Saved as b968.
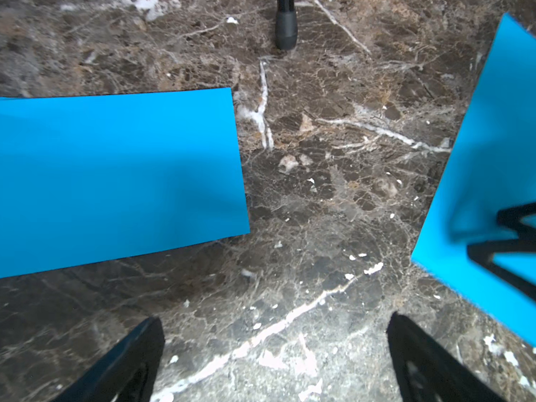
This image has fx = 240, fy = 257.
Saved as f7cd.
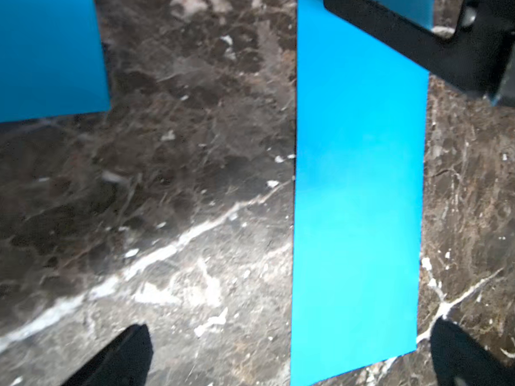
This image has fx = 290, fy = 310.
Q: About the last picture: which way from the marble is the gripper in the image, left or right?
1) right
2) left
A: 1
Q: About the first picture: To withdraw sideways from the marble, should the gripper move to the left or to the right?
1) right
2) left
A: 2
